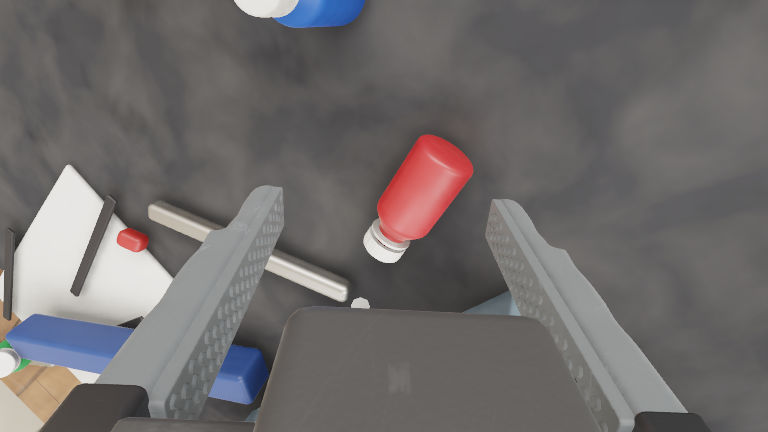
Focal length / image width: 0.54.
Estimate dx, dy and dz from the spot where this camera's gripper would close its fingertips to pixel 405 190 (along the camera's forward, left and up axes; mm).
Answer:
(14, -8, 9)

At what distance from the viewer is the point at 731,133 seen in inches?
6.20

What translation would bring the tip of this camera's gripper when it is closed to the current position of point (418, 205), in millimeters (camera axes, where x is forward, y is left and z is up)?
(13, -14, 3)

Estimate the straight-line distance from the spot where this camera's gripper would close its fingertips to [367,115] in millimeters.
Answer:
58

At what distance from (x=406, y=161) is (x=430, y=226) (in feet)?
0.105

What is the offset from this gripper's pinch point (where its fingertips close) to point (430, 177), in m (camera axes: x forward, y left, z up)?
(0.006, -0.018, 0.014)

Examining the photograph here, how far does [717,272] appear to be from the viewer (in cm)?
17.9

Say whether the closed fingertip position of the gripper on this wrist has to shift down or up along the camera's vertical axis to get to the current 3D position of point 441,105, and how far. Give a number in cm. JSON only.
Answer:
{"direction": "up", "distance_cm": 4.8}

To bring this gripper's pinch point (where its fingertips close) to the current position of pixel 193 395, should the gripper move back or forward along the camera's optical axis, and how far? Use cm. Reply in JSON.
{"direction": "back", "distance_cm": 8.2}

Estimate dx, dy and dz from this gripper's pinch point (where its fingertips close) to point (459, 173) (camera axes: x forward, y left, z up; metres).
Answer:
(0.005, -0.030, 0.016)

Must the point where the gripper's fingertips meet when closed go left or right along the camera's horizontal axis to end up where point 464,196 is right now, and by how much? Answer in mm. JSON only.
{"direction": "right", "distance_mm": 37}

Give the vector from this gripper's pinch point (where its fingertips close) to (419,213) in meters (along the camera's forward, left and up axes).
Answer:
(0.016, -0.014, -0.001)

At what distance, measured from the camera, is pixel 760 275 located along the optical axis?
17.4cm

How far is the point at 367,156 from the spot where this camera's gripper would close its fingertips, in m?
0.052

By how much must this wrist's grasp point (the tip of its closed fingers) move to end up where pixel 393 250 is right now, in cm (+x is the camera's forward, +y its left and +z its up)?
(3.6, -0.3, -1.8)

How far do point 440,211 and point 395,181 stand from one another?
0.078ft

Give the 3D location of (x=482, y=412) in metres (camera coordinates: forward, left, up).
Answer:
(0.038, -0.009, -0.018)

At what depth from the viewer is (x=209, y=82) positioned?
22.5cm

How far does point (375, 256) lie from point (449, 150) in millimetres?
62

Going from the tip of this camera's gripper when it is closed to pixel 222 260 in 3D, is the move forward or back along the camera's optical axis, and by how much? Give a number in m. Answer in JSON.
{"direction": "back", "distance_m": 0.055}
